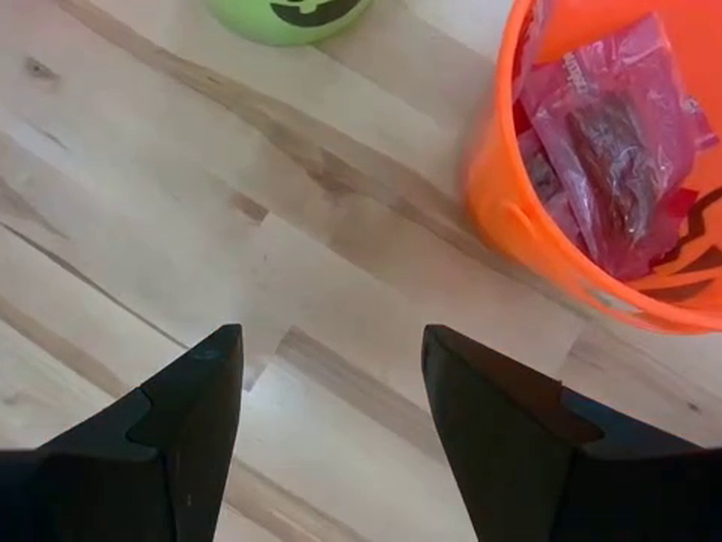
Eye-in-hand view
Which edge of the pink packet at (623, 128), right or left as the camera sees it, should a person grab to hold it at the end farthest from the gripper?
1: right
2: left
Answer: 1: right
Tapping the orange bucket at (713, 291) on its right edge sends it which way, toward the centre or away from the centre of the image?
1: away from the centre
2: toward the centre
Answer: 2: toward the centre
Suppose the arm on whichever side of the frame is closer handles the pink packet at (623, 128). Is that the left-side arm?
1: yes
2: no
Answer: 2: no
